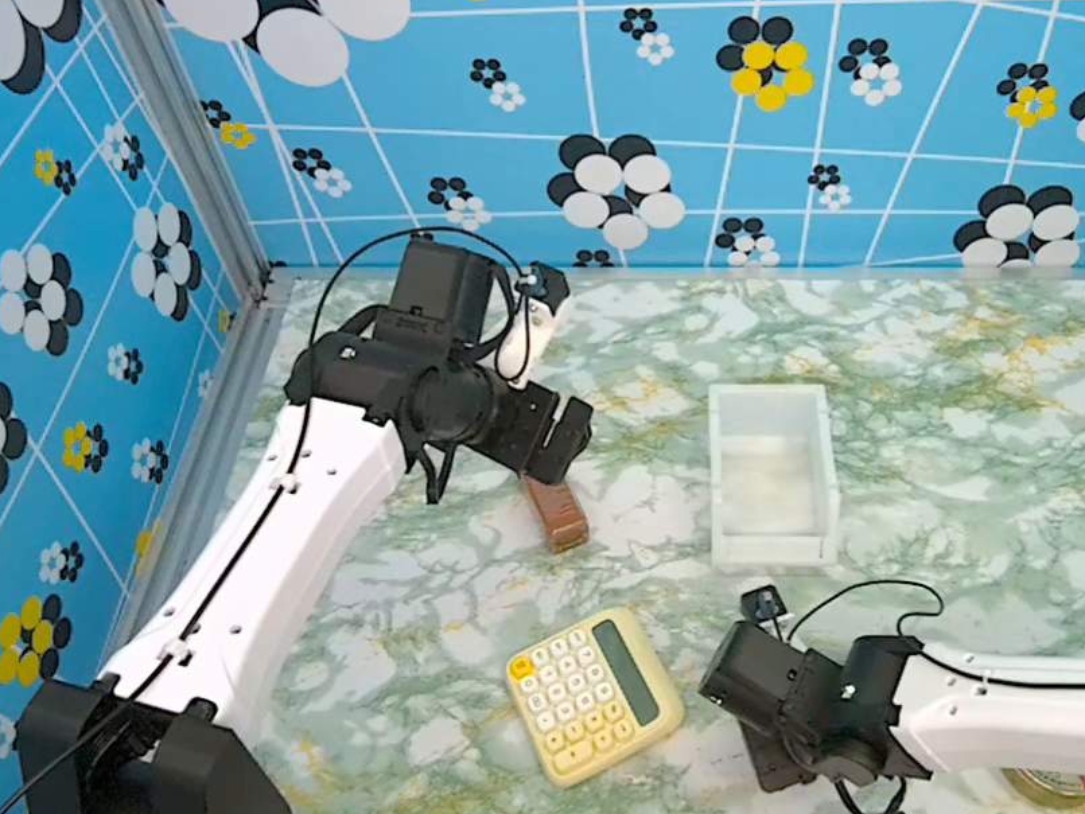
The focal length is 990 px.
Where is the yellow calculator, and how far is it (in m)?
(590, 696), 0.869 m
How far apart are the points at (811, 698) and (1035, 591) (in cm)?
39.0
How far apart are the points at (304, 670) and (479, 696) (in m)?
0.167
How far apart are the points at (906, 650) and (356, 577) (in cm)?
57.7
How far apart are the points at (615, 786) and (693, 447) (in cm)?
35.8
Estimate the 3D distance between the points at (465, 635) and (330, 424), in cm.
46.1
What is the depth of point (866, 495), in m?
1.028
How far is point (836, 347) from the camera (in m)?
1.154
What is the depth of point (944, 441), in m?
1.071
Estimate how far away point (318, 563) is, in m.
0.504
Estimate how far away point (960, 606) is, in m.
0.949
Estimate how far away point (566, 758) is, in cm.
84.0
